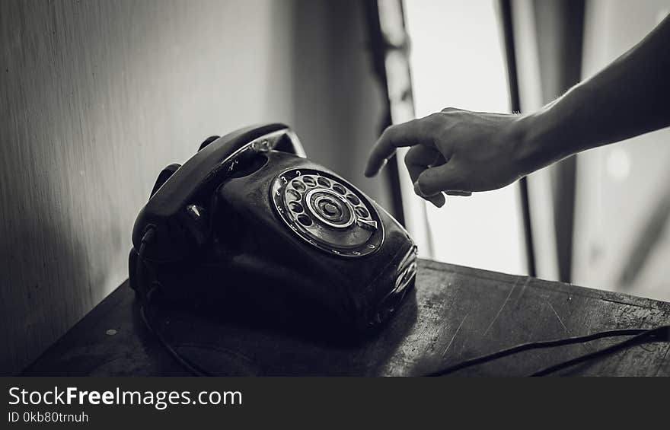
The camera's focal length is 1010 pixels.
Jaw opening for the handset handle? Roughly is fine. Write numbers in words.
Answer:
Fifty-six millimetres.
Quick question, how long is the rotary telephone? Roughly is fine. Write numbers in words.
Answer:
Two hundred thirty-three millimetres.
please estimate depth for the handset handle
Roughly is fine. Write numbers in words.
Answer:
Eight hundred thirty-two millimetres.
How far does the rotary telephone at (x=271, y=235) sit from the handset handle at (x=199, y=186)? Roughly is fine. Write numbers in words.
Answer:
Seventy-two millimetres.
